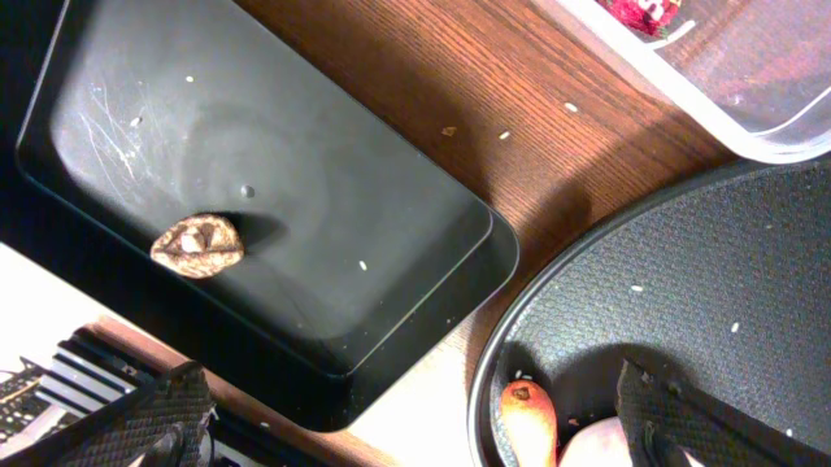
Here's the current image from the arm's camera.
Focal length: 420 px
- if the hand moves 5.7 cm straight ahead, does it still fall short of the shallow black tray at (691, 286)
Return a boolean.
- true
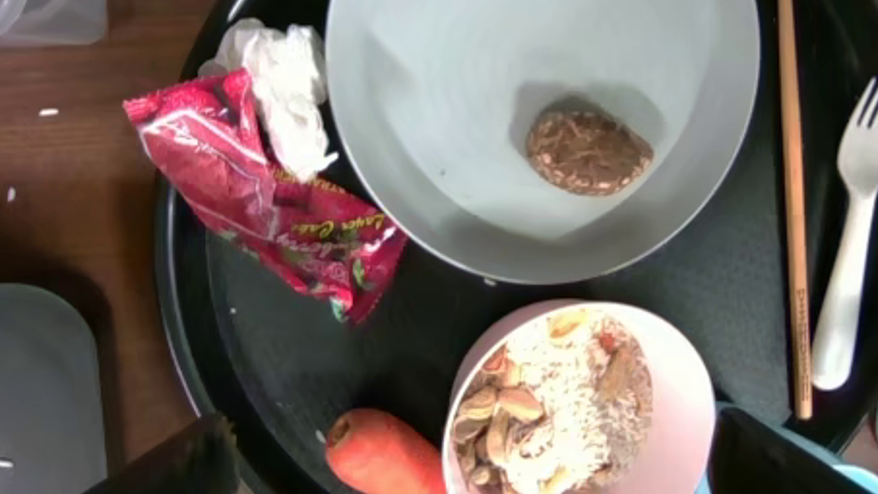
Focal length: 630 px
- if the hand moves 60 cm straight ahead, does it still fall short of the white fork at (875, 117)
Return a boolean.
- false
